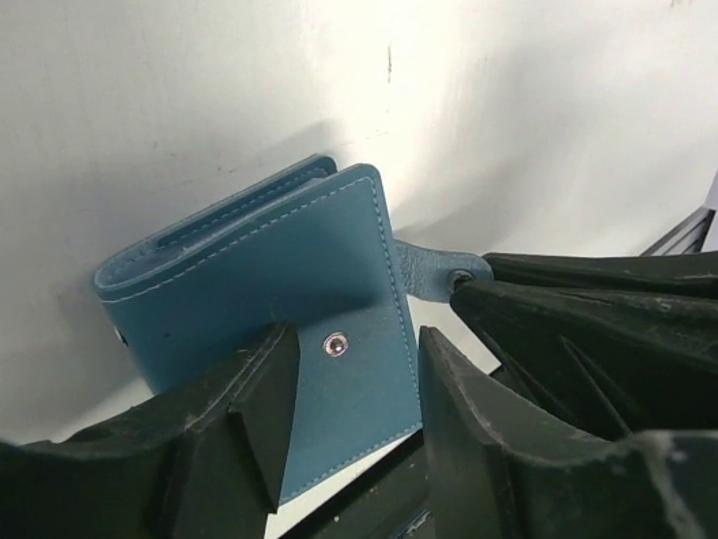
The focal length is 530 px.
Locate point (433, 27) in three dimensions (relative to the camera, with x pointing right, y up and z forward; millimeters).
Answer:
(24, 78, 171)

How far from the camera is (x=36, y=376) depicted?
0.413ft

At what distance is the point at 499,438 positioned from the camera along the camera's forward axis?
0.070 metres

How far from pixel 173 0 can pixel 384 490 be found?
9.98 inches

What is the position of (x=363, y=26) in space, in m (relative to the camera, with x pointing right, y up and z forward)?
(0.001, 0.069, 0.152)

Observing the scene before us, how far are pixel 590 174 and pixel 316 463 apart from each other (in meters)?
0.235

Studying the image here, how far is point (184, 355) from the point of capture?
0.134 meters

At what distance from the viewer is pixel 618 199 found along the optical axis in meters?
0.360

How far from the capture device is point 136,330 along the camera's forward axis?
0.125m

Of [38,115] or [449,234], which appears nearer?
[38,115]

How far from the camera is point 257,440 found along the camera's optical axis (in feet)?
0.325

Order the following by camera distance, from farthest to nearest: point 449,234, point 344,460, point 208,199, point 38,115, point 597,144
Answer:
point 597,144 > point 449,234 > point 344,460 > point 208,199 > point 38,115

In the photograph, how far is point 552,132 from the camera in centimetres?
25.6

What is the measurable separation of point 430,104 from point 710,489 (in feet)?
0.554

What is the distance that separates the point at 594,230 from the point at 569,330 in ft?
0.730

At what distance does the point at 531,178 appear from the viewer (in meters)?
0.259

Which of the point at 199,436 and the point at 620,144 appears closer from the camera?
the point at 199,436

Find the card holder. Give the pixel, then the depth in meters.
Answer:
(271, 289), 0.139 meters
